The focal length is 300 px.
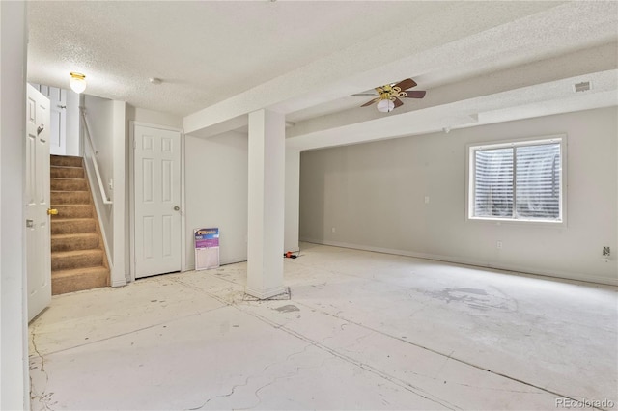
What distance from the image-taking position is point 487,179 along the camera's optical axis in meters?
5.36

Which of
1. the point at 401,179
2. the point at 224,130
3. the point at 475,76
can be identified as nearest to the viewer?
the point at 475,76

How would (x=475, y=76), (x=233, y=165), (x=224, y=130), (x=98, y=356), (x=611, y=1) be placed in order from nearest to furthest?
1. (x=611, y=1)
2. (x=98, y=356)
3. (x=475, y=76)
4. (x=224, y=130)
5. (x=233, y=165)

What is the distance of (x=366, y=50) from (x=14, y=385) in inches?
117

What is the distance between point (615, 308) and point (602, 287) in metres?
1.01

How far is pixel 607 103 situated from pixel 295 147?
4.84 metres

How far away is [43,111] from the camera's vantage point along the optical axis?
3068mm

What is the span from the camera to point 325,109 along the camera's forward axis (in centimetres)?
445

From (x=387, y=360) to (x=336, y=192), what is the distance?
5.49m

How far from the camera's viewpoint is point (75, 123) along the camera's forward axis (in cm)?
628

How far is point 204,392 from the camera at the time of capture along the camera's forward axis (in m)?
1.83

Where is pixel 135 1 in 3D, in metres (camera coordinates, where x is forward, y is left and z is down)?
(1.97, 1.14, -1.34)

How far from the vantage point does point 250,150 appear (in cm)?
360

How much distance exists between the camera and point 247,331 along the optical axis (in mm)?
2652

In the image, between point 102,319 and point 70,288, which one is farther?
point 70,288

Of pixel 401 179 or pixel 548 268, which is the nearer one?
pixel 548 268

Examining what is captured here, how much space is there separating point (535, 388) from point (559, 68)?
9.17 feet

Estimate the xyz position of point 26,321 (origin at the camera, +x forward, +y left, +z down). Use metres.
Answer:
(1.44, 1.36, 0.56)

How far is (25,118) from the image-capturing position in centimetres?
145

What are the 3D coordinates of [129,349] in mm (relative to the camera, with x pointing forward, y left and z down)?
(2320, 1385, 1116)

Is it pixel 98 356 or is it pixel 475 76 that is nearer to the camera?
pixel 98 356

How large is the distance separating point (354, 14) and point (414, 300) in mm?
2957

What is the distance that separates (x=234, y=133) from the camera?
5.36 meters
